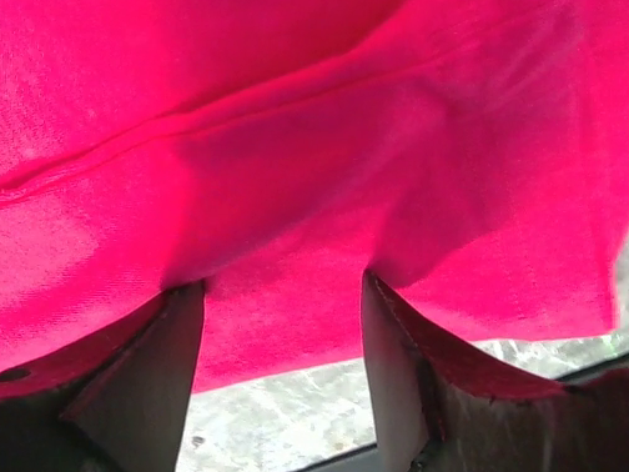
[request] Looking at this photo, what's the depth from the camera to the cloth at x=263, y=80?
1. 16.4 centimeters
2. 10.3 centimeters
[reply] 2
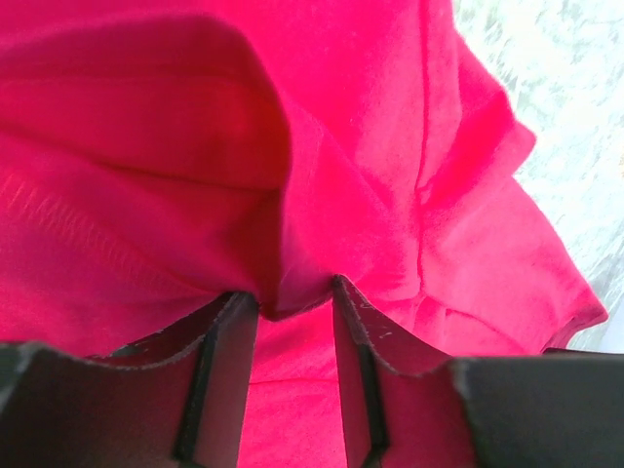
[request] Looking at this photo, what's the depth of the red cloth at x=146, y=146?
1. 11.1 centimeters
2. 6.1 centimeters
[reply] 1
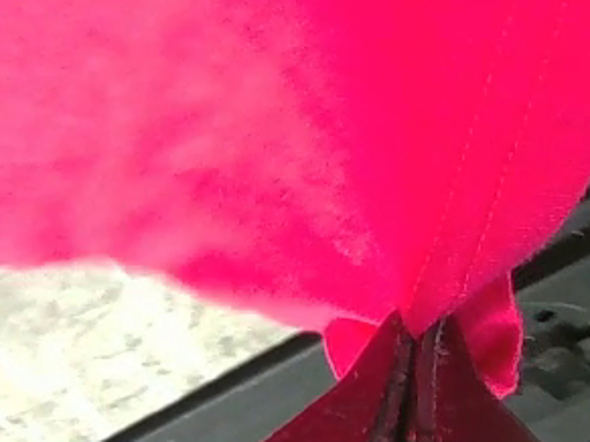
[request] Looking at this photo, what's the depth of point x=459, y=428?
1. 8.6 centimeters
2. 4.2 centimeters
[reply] 1
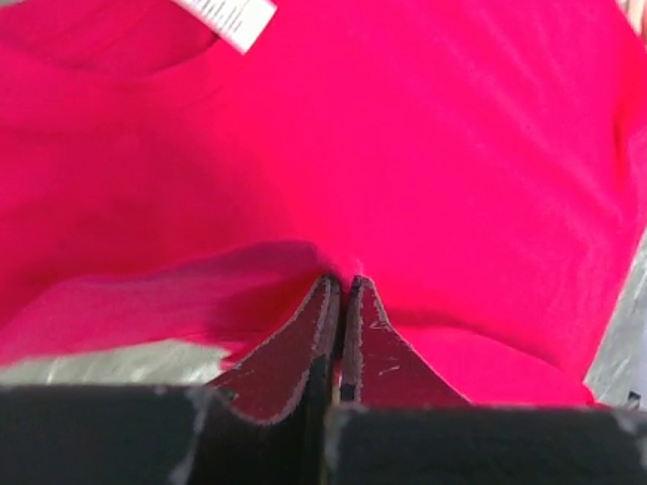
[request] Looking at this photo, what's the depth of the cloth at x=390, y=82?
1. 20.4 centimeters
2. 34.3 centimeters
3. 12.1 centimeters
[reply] 2
